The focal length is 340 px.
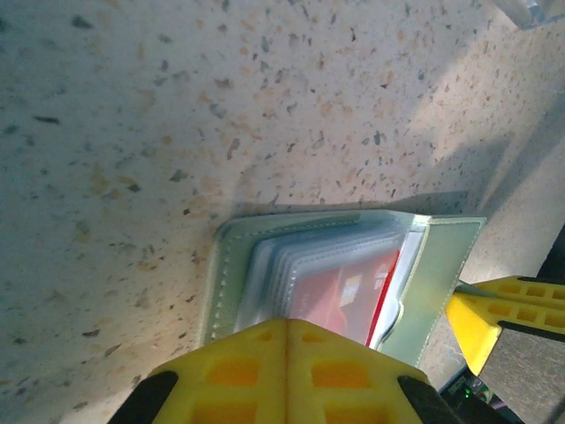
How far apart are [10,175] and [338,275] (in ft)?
0.272

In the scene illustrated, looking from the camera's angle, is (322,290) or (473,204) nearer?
(322,290)

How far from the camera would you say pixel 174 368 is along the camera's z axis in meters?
0.065

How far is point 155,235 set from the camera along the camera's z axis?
0.072 meters

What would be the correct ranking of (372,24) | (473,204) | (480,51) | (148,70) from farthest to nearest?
(473,204)
(480,51)
(372,24)
(148,70)

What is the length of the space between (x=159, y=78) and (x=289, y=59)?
3.0 centimetres

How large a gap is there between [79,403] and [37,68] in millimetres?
70

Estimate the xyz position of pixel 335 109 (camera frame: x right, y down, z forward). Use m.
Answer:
(0.014, -0.028, 0.092)

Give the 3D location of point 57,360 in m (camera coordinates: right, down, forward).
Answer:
(-0.045, 0.030, 0.069)

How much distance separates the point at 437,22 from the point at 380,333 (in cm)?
12.7

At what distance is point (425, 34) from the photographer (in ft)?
0.346

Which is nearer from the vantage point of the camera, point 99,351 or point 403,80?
point 99,351

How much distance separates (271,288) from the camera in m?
0.091

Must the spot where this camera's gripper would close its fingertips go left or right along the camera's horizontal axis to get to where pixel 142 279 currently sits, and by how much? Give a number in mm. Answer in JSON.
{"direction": "left", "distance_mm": 32}

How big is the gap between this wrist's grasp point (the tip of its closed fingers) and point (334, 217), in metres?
0.040

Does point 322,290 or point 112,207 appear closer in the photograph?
point 112,207

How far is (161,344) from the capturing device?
0.085m

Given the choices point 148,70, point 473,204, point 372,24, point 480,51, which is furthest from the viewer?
point 473,204

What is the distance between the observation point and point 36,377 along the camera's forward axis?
0.220 ft

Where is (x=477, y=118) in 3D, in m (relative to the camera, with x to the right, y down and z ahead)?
(0.089, -0.042, 0.155)

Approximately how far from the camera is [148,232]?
7.1 centimetres

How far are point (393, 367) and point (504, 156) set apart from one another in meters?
0.189

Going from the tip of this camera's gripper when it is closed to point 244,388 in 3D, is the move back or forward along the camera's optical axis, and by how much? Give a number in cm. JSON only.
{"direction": "back", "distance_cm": 3.4}

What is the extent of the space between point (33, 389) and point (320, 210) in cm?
8.0

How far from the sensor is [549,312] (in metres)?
0.162

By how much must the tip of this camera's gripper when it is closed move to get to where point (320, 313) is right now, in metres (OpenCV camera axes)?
(0.010, -0.003, 0.011)

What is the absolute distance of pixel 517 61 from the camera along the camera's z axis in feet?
0.525
